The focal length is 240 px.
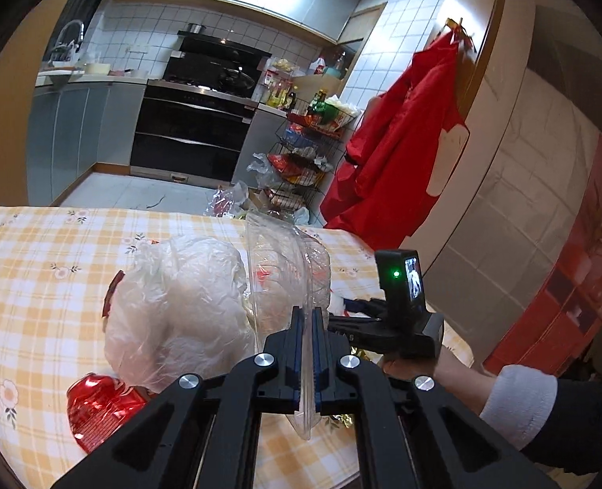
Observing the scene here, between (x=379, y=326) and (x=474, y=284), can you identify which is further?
(x=474, y=284)

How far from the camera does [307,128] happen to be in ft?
4.39

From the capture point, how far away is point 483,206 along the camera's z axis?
34.44 inches

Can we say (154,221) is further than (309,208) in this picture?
No

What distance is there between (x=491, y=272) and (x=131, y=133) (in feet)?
8.07

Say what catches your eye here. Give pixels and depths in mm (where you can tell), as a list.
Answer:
- white-cuffed sleeve [517,399]
- crushed red can [97,406]
- white plastic bag [177,300]: 194 mm
- clear plastic container [283,264]

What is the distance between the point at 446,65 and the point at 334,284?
0.81 m

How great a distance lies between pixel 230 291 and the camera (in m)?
0.22

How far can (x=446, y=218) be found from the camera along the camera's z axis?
3.130 ft

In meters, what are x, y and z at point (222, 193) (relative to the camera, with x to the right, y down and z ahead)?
(-0.457, -0.302, 1.354)

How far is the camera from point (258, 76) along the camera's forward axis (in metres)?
1.86

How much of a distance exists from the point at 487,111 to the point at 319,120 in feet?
3.10

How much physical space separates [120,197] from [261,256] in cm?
169.0

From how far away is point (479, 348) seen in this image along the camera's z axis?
3.064 feet

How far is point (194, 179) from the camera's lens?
1.84 metres

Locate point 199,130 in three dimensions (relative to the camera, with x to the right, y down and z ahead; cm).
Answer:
(-78.8, -88.2, 161.7)

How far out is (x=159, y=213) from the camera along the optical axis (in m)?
0.49
